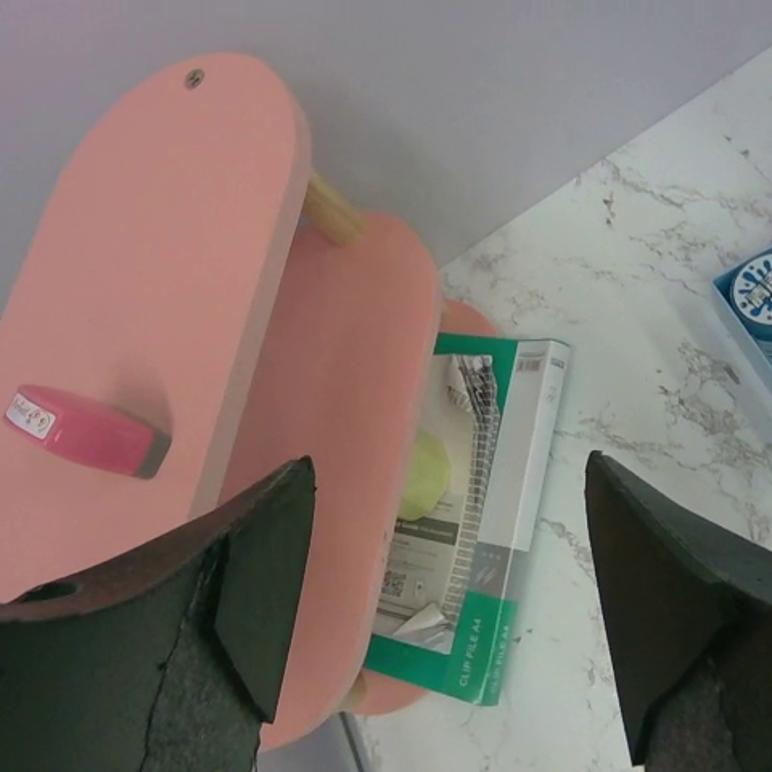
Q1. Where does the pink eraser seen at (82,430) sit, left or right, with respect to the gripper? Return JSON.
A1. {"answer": "left"}

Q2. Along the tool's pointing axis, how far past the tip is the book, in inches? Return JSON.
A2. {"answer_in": 6.0}

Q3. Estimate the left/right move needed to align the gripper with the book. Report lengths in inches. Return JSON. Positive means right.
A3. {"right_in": 0.2}

